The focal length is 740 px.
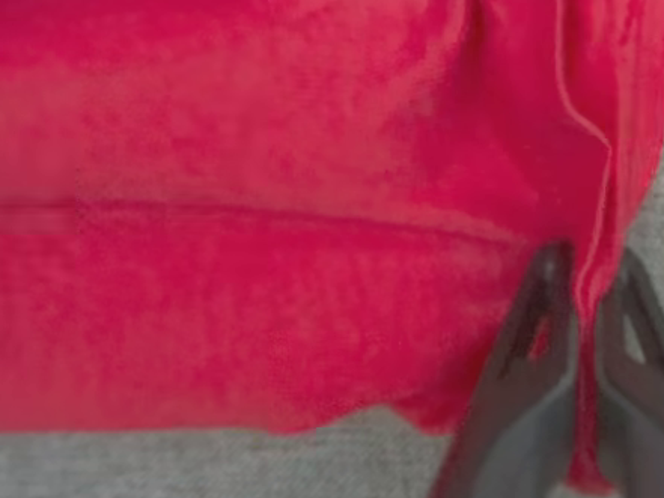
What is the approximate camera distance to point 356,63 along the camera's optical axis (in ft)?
0.311

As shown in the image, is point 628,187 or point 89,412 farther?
point 89,412

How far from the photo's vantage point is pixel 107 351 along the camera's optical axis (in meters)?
0.113

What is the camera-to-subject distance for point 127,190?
10.6 cm

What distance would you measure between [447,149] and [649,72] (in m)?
0.027

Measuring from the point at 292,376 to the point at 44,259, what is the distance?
0.037m

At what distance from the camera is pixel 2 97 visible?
0.109 meters

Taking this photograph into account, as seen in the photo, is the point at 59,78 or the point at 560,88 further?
the point at 59,78

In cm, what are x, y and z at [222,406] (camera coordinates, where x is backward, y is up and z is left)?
(-11.0, -2.1, 1.4)

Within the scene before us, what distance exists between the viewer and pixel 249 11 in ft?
0.324

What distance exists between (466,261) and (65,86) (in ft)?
0.183

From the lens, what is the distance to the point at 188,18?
10.1 cm

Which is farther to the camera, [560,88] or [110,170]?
[110,170]

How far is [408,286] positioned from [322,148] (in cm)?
2.1

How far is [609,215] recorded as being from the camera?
0.287 feet

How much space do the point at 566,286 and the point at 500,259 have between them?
0.010 metres

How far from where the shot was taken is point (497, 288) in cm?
9.5

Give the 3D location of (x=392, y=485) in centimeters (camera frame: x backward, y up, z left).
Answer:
(-10.6, -3.3, -0.9)

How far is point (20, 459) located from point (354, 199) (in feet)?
0.204

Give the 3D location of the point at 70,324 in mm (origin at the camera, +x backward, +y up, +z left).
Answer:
(-114, -10, 34)

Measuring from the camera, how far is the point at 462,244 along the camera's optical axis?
96 millimetres
